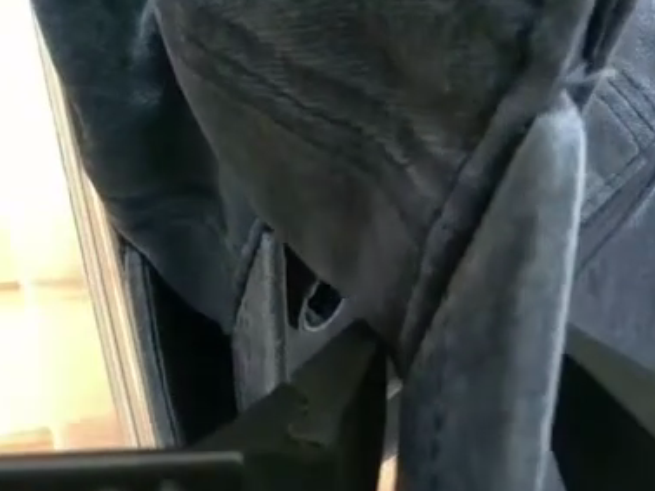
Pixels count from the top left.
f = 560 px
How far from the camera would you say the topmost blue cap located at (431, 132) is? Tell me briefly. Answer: 7.7 cm from the camera.
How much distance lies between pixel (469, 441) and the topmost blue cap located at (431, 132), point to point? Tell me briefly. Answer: I get 4.3 cm.
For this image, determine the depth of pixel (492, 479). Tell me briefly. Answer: 7.4 cm.
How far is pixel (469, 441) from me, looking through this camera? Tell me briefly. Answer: Pixel (469, 441) sits about 7.5 cm away.
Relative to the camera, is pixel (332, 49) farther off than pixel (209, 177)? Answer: no
